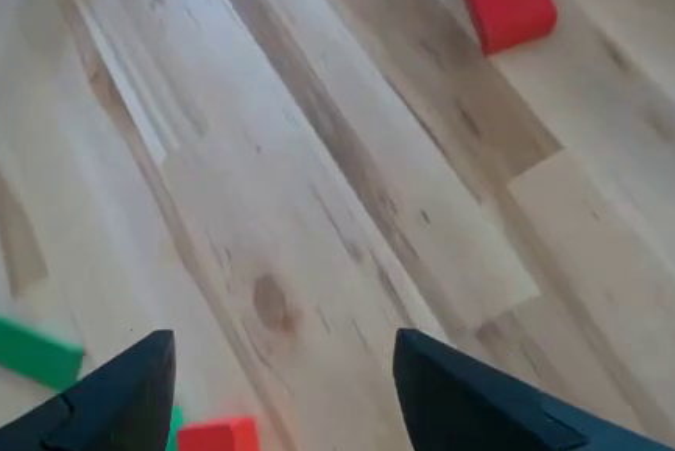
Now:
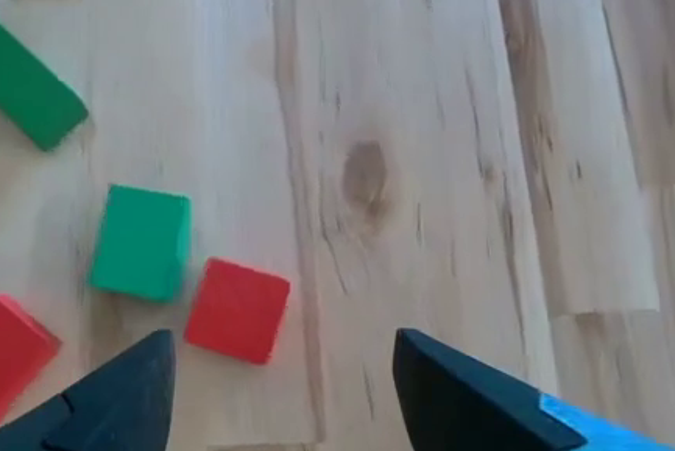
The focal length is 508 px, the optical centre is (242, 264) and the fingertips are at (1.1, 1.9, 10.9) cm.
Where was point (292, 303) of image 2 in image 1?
[261, 426]
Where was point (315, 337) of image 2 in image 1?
[289, 441]
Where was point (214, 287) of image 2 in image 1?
[194, 447]
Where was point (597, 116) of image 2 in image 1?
[419, 163]
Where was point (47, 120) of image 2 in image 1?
[62, 374]
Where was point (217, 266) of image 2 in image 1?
[187, 432]
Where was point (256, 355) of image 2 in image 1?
out of view
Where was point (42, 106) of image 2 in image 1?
[58, 368]
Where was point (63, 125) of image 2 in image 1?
[72, 372]
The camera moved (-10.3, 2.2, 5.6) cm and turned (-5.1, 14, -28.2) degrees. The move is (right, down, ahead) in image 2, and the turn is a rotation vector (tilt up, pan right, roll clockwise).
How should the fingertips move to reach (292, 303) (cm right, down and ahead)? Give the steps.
Match in image 1: (261, 426)
Lens distortion: small
With the camera's turn undone = (261, 426) rotated by (5.1, -14, 28.2) degrees = (71, 343)
Shift in x = 71 - 292 = -221 px
Pixels from centre = 71 - 242 = -171 px
Depth = (focal length * move right - pixels from centre * move ahead) / shift = (508 * (-10.3) - (-171) * 5.6) / (-221) = (-5232.4 - (-957.6)) / (-221) = -4274.8 / (-221) = 19.3 cm
Right of the camera = (x - centre x) * depth / focal length = (292 - 242) * 19.3 / 508 = 1.9 cm
Down from the camera = (y - centre y) * depth / focal length = (303 - 264) * 19.3 / 508 = 1.5 cm
From the fingertips = (right, down, depth) - fingertips = (1.9, 1.5, 19.3) - (1.1, 1.9, 10.9) = (0.8, -0.4, 8.4) cm
Between the fingers? no
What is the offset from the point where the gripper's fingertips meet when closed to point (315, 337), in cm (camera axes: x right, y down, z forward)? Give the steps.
Match in image 1: (289, 441)
Lens distortion: small
With the camera's turn undone = (289, 441) rotated by (5.1, -14, 28.2) degrees = (90, 368)
Shift in x = 90 - 315 = -225 px
Pixels from centre = 90 - 242 = -152 px
Depth = (focal length * move right - pixels from centre * move ahead) / shift = (508 * (-10.3) - (-152) * 5.6) / (-225) = (-5232.4 - (-851.2)) / (-225) = -4381.2 / (-225) = 19.5 cm
Right of the camera = (x - centre x) * depth / focal length = (315 - 242) * 19.5 / 508 = 2.8 cm
Down from the camera = (y - centre y) * depth / focal length = (337 - 264) * 19.5 / 508 = 2.8 cm
From the fingertips = (right, down, depth) - fingertips = (2.8, 2.8, 19.5) - (1.1, 1.9, 10.9) = (1.7, 0.9, 8.6) cm
Between the fingers? no
